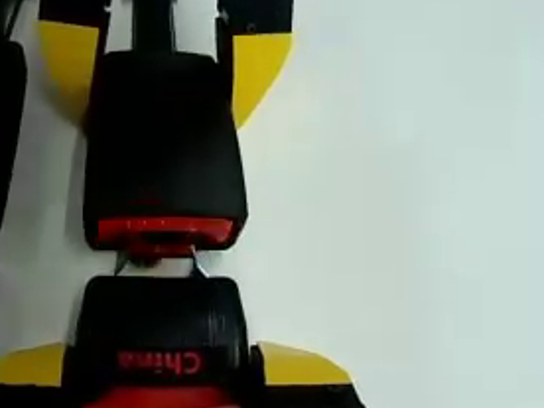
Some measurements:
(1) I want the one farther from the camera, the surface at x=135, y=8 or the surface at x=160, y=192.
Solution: the surface at x=135, y=8
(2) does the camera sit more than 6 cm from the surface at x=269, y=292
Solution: yes
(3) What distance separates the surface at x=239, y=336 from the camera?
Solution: 12.0 cm
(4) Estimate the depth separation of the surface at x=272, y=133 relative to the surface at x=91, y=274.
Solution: 4.8 cm
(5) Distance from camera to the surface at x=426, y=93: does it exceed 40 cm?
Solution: no
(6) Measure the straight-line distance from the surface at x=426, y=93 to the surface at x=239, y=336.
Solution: 17.9 cm
